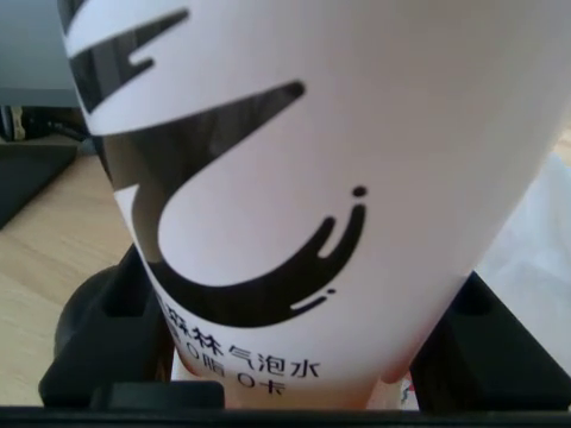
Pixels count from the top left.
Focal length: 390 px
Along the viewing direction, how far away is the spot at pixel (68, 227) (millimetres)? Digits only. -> 375
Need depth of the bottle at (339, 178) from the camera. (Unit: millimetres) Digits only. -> 50
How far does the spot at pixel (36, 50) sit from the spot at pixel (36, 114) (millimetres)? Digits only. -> 215
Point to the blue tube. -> not in view
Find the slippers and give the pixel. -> not in frame
